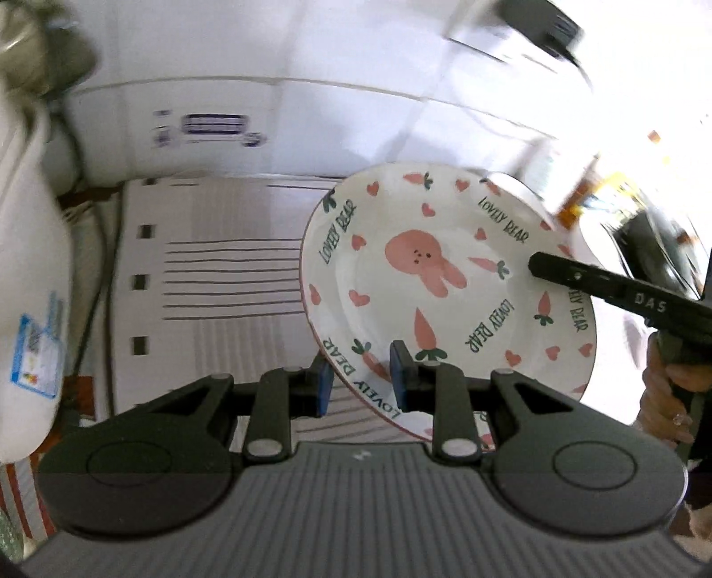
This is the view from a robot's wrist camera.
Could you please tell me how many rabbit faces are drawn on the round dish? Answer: There is one rabbit face drawn on it.
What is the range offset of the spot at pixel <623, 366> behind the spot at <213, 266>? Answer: 0.129 m.
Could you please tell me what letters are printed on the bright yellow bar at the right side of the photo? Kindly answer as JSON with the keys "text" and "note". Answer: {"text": "DAS", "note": "The bar with these letters is black, not bright yellow."}
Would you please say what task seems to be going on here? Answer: A decorated plate seems to be being handled with grippers above a countertop, perhaps to put it down or pick it up.
